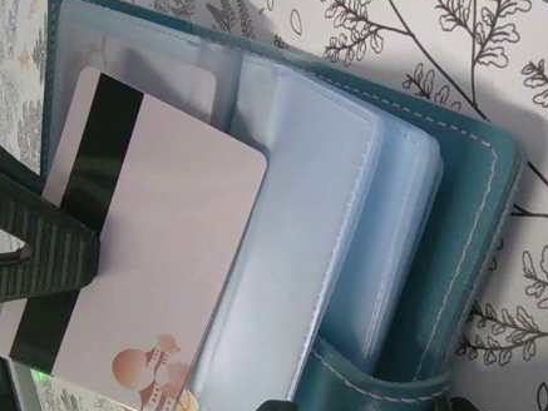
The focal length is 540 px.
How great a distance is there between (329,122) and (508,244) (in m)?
0.04

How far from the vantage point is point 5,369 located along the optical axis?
15.10 inches

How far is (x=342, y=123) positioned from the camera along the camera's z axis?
0.10m

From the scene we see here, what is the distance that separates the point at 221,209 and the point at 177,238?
1.7cm

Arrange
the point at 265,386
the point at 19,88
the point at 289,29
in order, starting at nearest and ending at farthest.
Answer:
the point at 265,386
the point at 289,29
the point at 19,88

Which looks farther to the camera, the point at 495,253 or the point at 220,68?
the point at 220,68

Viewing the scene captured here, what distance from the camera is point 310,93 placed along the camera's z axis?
0.351 ft

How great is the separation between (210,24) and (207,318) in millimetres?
85

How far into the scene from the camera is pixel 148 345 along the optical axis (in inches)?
6.09

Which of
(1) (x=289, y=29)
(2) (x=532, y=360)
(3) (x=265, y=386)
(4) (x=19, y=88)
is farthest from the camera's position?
(4) (x=19, y=88)

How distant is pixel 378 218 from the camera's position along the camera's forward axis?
0.09 meters

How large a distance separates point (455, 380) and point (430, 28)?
6.4 cm

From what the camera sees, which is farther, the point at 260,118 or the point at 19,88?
the point at 19,88

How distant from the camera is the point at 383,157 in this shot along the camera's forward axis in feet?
0.29

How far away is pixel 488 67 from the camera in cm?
8.6

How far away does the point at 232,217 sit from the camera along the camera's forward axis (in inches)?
5.25

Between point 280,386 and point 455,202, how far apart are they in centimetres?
5.1

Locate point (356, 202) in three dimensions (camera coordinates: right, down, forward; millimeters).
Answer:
(14, -1, 91)

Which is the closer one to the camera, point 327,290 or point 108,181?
point 327,290

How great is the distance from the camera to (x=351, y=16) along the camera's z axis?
0.376ft

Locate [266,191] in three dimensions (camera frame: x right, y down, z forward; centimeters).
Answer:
(-0.1, -0.3, 12.3)

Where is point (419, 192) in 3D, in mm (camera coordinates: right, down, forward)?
(23, -2, 83)

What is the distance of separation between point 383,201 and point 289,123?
0.113 feet
